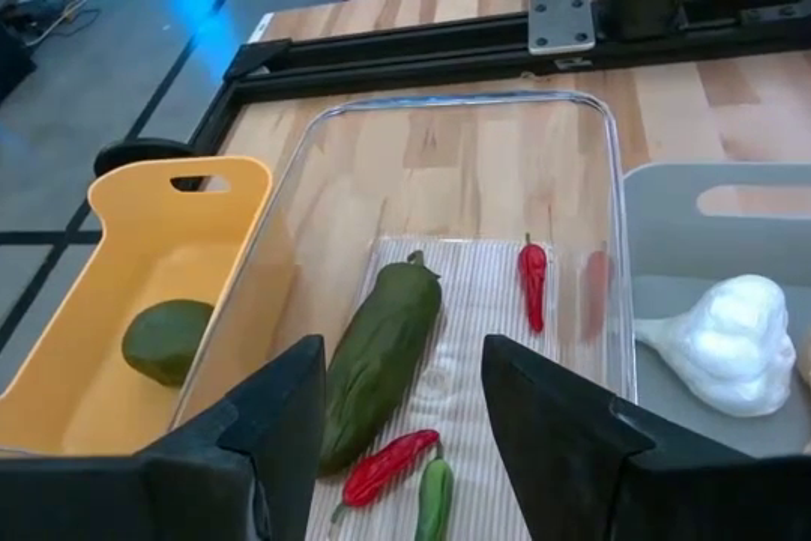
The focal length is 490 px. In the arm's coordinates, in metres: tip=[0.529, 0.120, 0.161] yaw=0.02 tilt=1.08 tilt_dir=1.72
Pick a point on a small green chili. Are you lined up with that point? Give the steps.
Small green chili: pixel (433, 496)
Where the gripper would land if lowered straight down: (462, 532)
Gap right in the image ~ -0.010 m
Gap up in the image ~ 0.013 m
Image right, in the arm's axes = (cos(yaw), sin(yaw)) = (cos(0.02), sin(0.02)) = (1.000, 0.020)
Image up, in the arm's axes = (-sin(yaw), cos(yaw)) = (-0.020, 1.000)
Move = gap right * image right + gap up * image up = -0.010 * (1.000, 0.020) + 0.013 * (-0.020, 1.000) = (-0.010, 0.013) m
New position = tip + move = (0.529, 0.120) + (-0.010, 0.013) = (0.519, 0.133) m
Distance to move = sqrt((-0.010)**2 + 0.013**2) = 0.016 m
Lined up (within 0.02 m)? 0.016 < 0.02, so yes
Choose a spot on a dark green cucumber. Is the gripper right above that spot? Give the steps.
Dark green cucumber: pixel (385, 361)
Where the gripper would land if lowered straight down: (462, 532)
Gap right in the image ~ -0.026 m
Gap up in the image ~ 0.076 m
Image right, in the arm's axes = (cos(yaw), sin(yaw)) = (cos(0.02), sin(0.02)) = (1.000, 0.020)
Image up, in the arm's axes = (-sin(yaw), cos(yaw)) = (-0.020, 1.000)
Move = gap right * image right + gap up * image up = -0.026 * (1.000, 0.020) + 0.076 * (-0.020, 1.000) = (-0.028, 0.075) m
New position = tip + move = (0.529, 0.120) + (-0.028, 0.075) = (0.501, 0.195) m
Distance to move = sqrt((-0.028)**2 + 0.075**2) = 0.080 m
Lined up (within 0.02 m)? 0.080 >= 0.02, so no
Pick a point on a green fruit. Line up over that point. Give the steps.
Green fruit: pixel (167, 338)
Where the gripper would land if lowered straight down: (462, 532)
Gap right in the image ~ -0.152 m
Gap up in the image ~ 0.101 m
Image right, in the arm's axes = (cos(yaw), sin(yaw)) = (cos(0.02), sin(0.02)) = (1.000, 0.020)
Image up, in the arm's axes = (-sin(yaw), cos(yaw)) = (-0.020, 1.000)
Move = gap right * image right + gap up * image up = -0.152 * (1.000, 0.020) + 0.101 * (-0.020, 1.000) = (-0.154, 0.098) m
New position = tip + move = (0.529, 0.120) + (-0.154, 0.098) = (0.375, 0.218) m
Distance to move = sqrt((-0.154)**2 + 0.098**2) = 0.183 m
Lined up before moving (within 0.02 m)? 0.183 >= 0.02, so no
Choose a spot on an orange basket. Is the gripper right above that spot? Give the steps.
Orange basket: pixel (131, 196)
Where the gripper would land if lowered straight down: (462, 532)
Gap right in the image ~ -0.194 m
Gap up in the image ~ 0.208 m
Image right, in the arm's axes = (cos(yaw), sin(yaw)) = (cos(0.02), sin(0.02)) = (1.000, 0.020)
Image up, in the arm's axes = (-sin(yaw), cos(yaw)) = (-0.020, 1.000)
Move = gap right * image right + gap up * image up = -0.194 * (1.000, 0.020) + 0.208 * (-0.020, 1.000) = (-0.198, 0.204) m
New position = tip + move = (0.529, 0.120) + (-0.198, 0.204) = (0.331, 0.324) m
Distance to move = sqrt((-0.198)**2 + 0.204**2) = 0.284 m
Lined up (within 0.02 m)? 0.284 >= 0.02, so no
